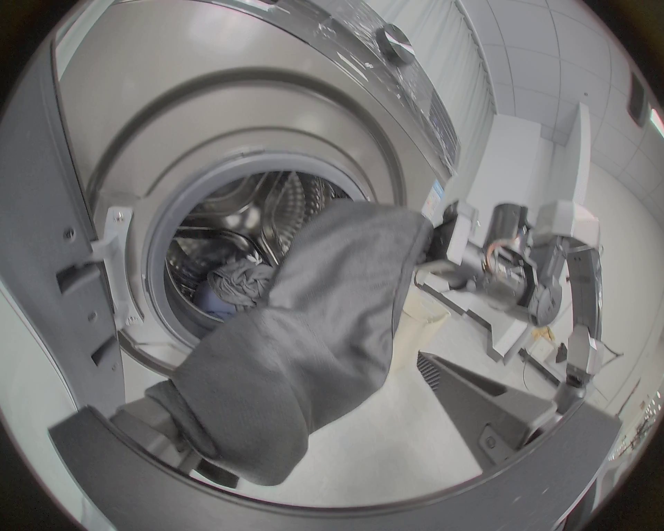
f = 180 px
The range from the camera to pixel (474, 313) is 194.8 cm.
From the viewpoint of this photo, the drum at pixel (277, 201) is 44.2 cm away.
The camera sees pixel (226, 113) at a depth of 10.5 cm.
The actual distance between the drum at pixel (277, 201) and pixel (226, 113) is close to 34.4 cm.
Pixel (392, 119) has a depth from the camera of 17.7 cm.
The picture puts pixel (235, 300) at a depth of 33.1 cm.
